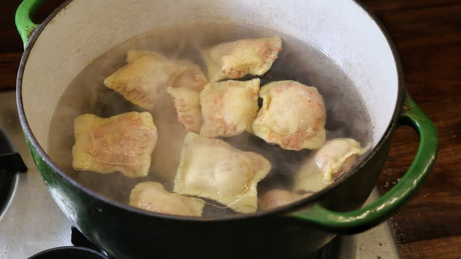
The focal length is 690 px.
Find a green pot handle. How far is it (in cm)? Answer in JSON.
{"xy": [391, 196], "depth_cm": 38.7}
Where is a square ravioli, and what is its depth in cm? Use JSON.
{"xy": [152, 78], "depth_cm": 53.5}
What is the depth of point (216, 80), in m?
0.541
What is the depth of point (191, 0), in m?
0.580
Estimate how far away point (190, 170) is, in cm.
47.6
